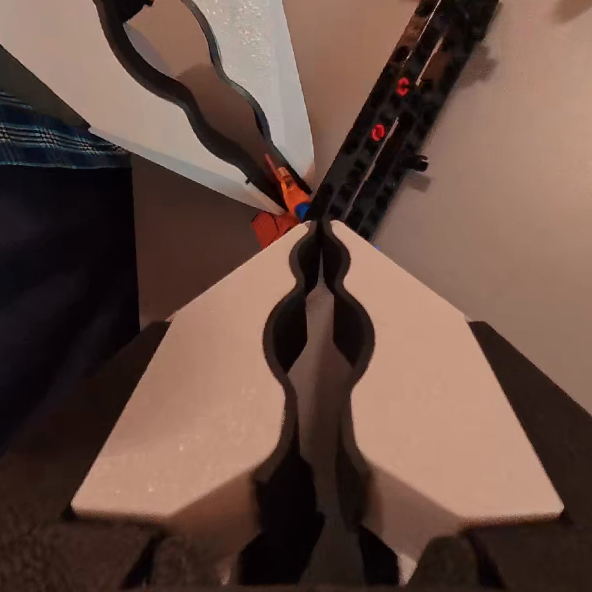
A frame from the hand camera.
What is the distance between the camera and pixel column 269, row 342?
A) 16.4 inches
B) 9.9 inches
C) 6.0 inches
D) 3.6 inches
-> D
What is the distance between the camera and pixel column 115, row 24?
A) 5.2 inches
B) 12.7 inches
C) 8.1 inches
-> A
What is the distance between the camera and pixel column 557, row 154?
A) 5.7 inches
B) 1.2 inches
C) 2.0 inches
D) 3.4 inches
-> A
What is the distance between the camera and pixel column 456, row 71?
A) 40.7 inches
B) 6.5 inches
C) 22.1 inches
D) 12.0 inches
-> B
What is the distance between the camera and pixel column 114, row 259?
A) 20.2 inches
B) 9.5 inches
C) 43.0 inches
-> B
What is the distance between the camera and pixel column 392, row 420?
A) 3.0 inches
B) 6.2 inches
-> A
